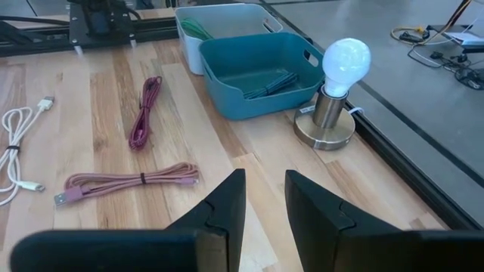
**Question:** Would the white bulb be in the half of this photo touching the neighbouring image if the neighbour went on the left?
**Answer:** No

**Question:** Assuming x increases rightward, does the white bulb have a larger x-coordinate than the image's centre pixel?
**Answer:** Yes

